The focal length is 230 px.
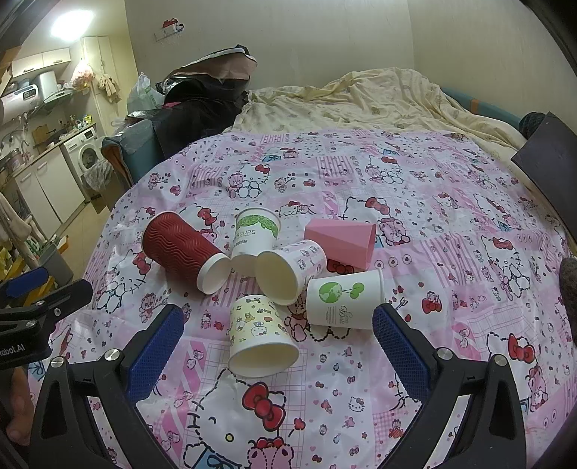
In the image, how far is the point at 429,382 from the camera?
0.180ft

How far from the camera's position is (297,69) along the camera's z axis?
4.193 ft

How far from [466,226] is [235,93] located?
3.886 ft

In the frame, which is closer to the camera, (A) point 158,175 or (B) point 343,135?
(A) point 158,175

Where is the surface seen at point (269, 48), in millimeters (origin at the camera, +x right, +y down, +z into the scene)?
(-112, -1264, 1178)

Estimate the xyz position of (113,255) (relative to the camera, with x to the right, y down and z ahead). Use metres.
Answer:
(-0.343, 0.038, 0.356)

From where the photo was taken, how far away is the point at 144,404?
0.17 m

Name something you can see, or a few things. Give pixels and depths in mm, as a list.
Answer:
- yellow cartoon paper cup (258,337): 187 mm

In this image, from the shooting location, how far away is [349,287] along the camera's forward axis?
0.22m

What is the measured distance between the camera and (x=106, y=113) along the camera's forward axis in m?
1.99

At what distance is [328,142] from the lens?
0.67 m

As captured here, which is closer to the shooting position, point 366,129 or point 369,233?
point 369,233

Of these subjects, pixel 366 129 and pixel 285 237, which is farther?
pixel 366 129

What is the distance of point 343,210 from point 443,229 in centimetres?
18.8

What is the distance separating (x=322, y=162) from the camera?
55.7 centimetres

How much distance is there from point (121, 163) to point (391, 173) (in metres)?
0.68

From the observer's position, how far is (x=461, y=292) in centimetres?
24.0

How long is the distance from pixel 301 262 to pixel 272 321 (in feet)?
0.25
